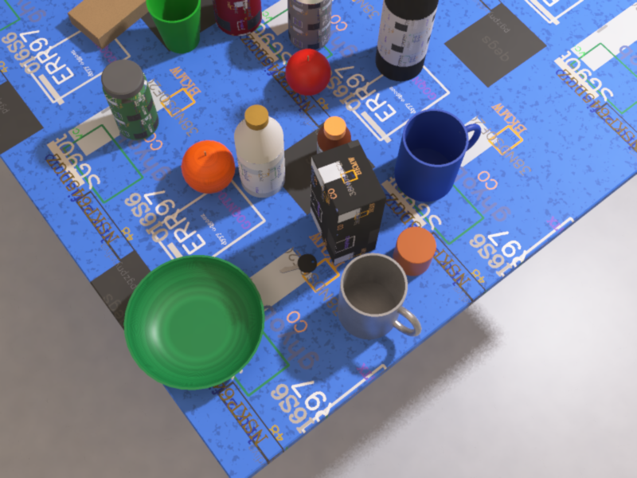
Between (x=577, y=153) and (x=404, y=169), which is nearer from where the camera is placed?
(x=404, y=169)

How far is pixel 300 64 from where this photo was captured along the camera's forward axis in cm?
120.2

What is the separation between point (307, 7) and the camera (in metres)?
1.181

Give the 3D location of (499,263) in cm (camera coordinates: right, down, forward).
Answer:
(25.4, 3.4, 115.5)

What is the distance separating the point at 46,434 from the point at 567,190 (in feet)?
3.902

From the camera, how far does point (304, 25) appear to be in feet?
4.002

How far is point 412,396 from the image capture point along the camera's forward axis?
178.7 centimetres

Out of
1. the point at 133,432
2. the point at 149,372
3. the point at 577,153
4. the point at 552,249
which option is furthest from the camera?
the point at 552,249

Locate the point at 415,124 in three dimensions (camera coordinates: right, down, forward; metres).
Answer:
(0.134, -0.159, 1.141)

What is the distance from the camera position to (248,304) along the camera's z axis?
3.625ft

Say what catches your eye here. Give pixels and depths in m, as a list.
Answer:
- bottle [260,153]: 1.070 m
- mug [375,295]: 1.129 m
- cup [180,30]: 1.212 m
- box [345,201]: 0.996 m

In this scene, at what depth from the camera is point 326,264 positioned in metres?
1.149

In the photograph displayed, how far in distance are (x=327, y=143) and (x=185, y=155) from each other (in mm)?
198

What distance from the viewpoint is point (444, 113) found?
112.1 centimetres

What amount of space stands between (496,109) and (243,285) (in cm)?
47.5

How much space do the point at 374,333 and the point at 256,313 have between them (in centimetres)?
15.8

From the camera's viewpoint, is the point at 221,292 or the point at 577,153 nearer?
the point at 221,292

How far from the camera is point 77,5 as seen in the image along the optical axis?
1276 mm
